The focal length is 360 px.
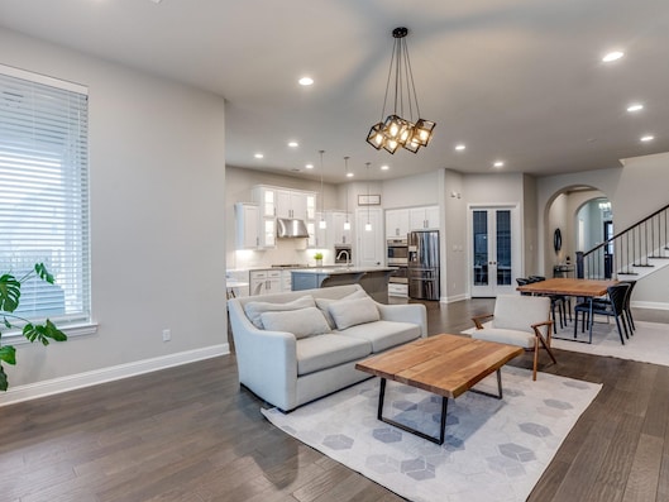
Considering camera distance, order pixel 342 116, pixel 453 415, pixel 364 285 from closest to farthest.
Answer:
pixel 453 415 → pixel 342 116 → pixel 364 285

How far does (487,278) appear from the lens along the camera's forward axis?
951cm

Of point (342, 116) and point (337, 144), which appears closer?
point (342, 116)

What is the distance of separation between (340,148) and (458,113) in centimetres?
234

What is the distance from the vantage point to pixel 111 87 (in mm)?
3628

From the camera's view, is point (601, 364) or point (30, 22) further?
point (601, 364)

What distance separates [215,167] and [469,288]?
7.36 meters

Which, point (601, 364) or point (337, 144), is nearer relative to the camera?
point (601, 364)

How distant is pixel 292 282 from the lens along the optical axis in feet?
20.7

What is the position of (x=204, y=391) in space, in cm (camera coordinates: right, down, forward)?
(-121, 129, 334)

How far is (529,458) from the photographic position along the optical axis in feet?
7.49

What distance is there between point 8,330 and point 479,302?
834 centimetres

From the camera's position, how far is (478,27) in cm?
315

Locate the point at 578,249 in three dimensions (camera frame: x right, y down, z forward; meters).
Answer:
(8.80, -0.06, 13.43)

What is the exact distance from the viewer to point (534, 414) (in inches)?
113

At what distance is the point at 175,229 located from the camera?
13.3ft

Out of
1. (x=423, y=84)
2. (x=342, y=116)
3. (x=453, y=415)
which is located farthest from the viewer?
(x=342, y=116)

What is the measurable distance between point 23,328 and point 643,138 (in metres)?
9.15

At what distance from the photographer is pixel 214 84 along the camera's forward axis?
413 centimetres

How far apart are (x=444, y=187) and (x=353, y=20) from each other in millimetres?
6188

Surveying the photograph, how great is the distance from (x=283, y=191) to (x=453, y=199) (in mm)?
4124

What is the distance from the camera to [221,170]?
4.49 m

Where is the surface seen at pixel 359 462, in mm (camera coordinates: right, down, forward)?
(151, 1284, 2235)
